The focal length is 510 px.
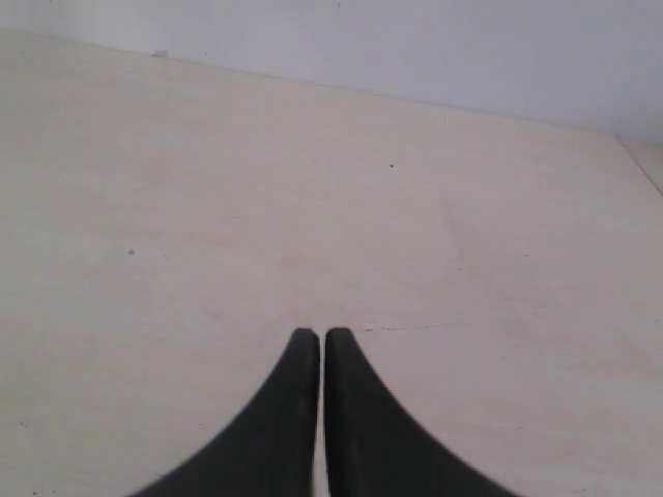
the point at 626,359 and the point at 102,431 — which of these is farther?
the point at 626,359

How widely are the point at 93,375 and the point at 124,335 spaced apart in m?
0.03

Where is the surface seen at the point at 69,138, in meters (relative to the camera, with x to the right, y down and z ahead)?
(-0.231, -0.079, 0.458)

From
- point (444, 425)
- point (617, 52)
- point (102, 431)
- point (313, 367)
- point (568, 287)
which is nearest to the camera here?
point (313, 367)

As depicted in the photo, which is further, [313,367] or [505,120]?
[505,120]

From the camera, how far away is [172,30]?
613 mm

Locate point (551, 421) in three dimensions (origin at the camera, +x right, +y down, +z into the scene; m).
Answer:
(0.129, 0.113, 0.299)

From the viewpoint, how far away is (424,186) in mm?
486

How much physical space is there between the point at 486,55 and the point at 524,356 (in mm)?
394

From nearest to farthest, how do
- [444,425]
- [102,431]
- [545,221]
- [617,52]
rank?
[102,431], [444,425], [545,221], [617,52]

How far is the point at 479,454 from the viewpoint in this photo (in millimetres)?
276

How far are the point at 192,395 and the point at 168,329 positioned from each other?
4.8 cm

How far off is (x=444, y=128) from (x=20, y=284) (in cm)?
45.3

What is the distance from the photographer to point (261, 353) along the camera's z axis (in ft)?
1.00

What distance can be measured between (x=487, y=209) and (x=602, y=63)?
27.5cm

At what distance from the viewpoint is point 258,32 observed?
1.984ft

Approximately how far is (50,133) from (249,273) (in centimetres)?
24.8

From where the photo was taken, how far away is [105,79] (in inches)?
22.18

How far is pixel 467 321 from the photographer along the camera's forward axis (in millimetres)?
353

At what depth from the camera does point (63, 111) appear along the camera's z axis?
49.3cm

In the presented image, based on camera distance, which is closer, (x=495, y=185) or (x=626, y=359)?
(x=626, y=359)

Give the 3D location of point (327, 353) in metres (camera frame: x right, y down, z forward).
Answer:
(0.000, 0.025, 0.102)

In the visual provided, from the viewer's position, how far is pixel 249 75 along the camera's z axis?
0.63 m
